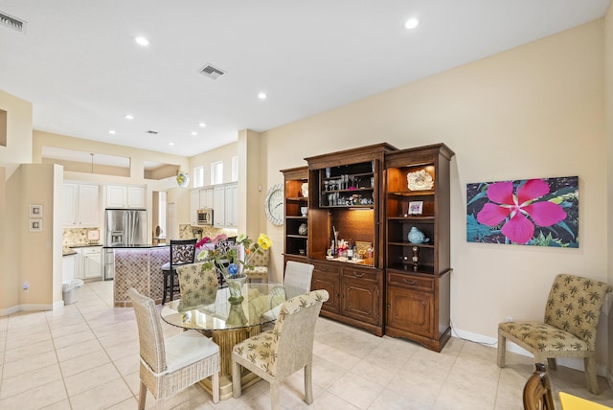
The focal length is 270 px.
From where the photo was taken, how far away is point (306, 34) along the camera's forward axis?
9.42 ft

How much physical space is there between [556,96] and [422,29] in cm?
158

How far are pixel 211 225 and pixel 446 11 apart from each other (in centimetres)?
635

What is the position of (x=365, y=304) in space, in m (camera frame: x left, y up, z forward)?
(-0.78, -1.31, 3.62)

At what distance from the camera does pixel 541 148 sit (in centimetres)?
294

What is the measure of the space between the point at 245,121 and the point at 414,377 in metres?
4.92

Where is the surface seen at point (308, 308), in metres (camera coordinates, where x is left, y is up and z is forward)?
(-0.02, -0.77, 2.03)

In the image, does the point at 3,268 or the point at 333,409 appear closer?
the point at 333,409

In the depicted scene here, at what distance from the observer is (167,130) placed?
6.05m

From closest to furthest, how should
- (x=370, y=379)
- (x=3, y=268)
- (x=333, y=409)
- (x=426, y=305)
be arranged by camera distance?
1. (x=333, y=409)
2. (x=370, y=379)
3. (x=426, y=305)
4. (x=3, y=268)

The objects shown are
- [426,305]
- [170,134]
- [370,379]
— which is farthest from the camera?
[170,134]

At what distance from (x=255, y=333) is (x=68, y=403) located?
1580 mm

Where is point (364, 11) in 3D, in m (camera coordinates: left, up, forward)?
(-0.54, 1.81, 2.56)

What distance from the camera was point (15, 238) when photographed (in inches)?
177

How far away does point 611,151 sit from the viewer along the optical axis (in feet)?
8.05

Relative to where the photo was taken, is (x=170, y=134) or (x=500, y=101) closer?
(x=500, y=101)

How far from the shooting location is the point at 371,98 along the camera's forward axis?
14.1 feet

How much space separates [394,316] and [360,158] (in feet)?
6.85

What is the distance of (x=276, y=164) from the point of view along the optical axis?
229 inches

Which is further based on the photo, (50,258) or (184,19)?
(50,258)

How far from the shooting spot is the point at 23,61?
3385mm

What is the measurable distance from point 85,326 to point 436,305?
15.4ft

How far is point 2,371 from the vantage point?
2.75 m
